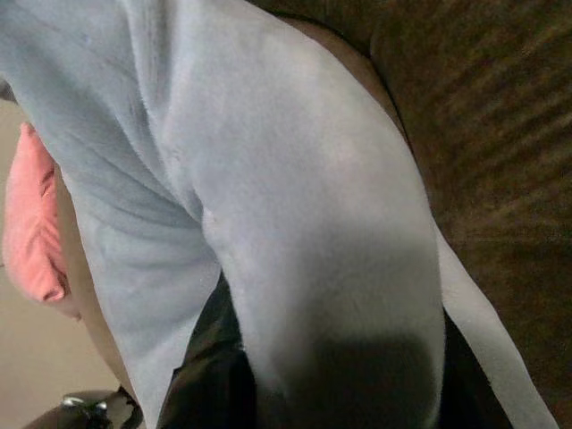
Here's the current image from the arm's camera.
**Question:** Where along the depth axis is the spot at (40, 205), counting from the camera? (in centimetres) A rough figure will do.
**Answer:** Approx. 52 centimetres

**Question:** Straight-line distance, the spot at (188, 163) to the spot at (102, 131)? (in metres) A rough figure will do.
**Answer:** Approx. 0.03 metres

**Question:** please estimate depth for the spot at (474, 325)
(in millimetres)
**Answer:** Approx. 93 millimetres

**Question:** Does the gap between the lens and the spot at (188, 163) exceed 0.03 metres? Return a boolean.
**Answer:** True

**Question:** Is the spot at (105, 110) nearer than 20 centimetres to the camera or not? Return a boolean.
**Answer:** True

